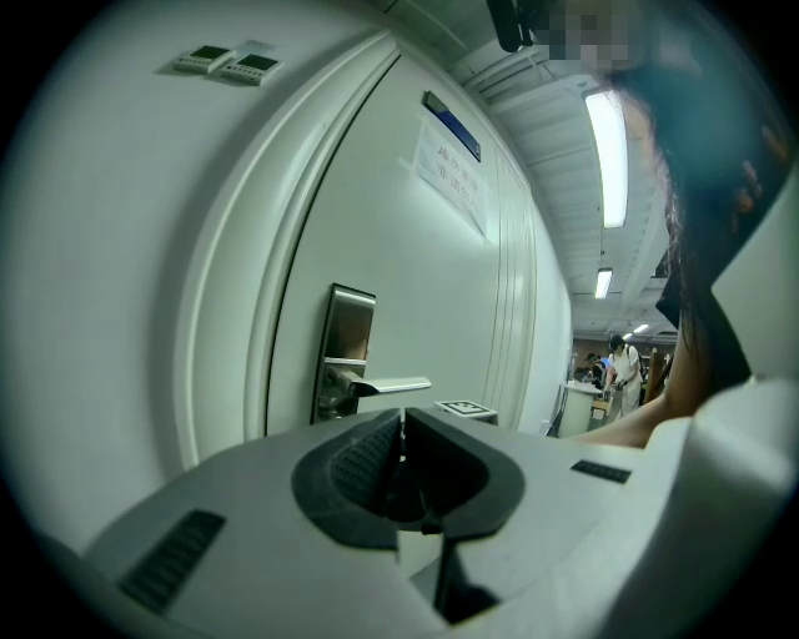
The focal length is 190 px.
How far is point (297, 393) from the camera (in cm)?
22.3
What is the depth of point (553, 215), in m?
1.535
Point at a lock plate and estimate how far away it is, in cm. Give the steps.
Pixel: (347, 350)
Edges: (320, 352), (366, 360)
Size in pixels = sqrt((366 - 320)**2 + (360 - 352)**2) = 47 px
Physical size ~ 6.7 cm
Depth = focal length * physical size / size in pixels = 190 * 6.7 / 47 = 27.1 cm
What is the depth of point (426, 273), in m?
0.371
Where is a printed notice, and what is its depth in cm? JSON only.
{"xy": [448, 174], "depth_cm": 42.3}
